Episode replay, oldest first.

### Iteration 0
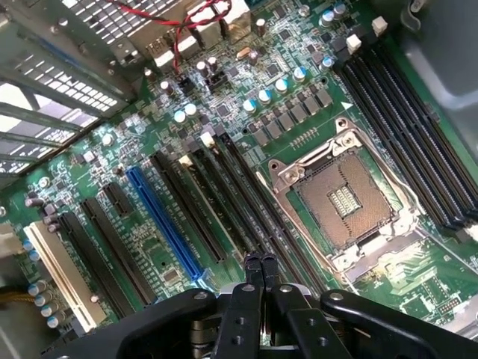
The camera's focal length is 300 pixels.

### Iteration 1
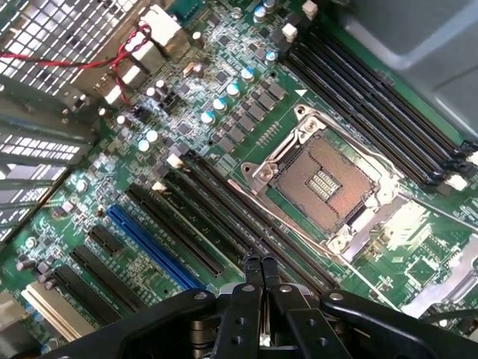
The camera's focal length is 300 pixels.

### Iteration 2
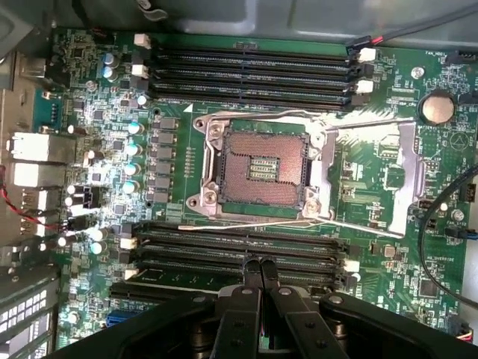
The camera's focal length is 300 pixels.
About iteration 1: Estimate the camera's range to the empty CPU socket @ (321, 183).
0.208m.
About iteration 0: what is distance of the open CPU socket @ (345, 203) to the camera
0.207m.
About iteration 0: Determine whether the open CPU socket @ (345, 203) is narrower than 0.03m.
Nope.
